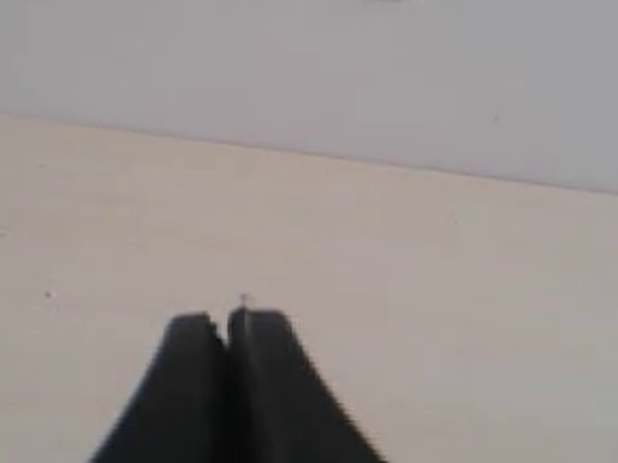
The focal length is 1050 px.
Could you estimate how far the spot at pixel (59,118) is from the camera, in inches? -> approximately 26.2 inches
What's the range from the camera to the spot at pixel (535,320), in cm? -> approximately 57.9 centimeters
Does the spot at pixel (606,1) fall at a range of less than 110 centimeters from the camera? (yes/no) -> yes
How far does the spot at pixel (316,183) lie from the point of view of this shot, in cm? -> approximately 67.0 centimeters
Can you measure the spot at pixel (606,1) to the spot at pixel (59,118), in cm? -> approximately 34.7 centimeters
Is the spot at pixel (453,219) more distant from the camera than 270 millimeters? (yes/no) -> yes
